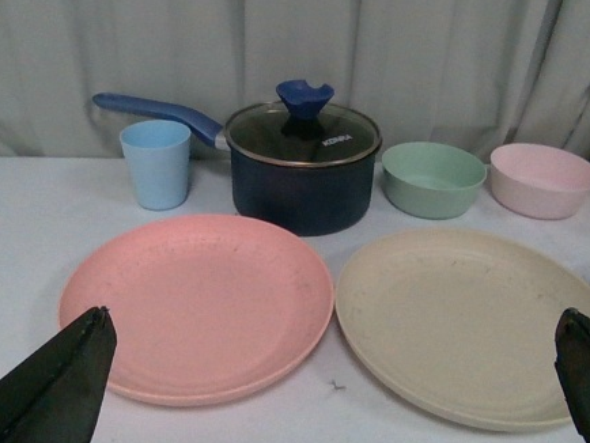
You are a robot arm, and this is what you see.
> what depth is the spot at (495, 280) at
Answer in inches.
About 20.4 in.
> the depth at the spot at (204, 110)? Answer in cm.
65.5 cm from the camera.
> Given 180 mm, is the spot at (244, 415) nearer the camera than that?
no
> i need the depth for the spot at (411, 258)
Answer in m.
I'd say 0.532 m.
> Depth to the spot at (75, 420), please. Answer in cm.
It's 8.6 cm away.
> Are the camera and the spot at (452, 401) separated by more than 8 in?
yes
